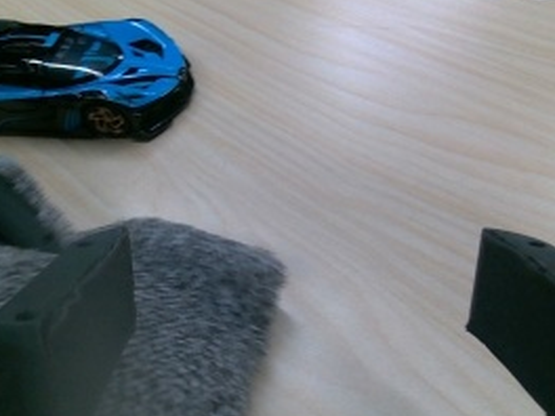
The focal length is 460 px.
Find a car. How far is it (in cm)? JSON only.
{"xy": [74, 80], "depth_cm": 21.5}
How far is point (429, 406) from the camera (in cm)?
14.2
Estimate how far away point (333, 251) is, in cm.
17.8
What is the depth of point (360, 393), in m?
0.146
